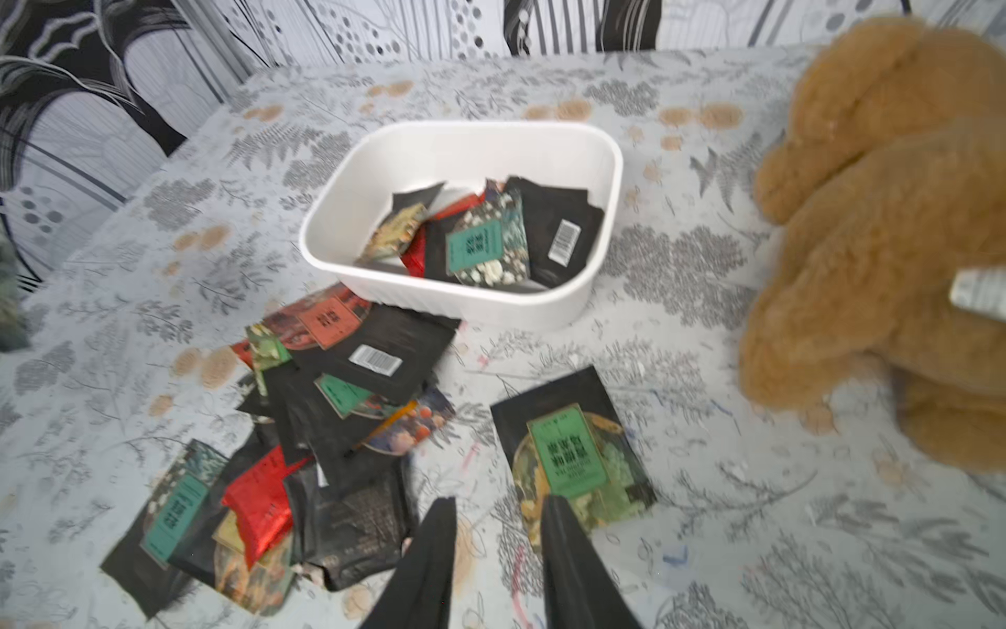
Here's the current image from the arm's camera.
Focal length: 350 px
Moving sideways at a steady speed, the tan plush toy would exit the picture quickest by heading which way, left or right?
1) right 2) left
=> 1)
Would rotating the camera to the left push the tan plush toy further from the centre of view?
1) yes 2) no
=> 1)
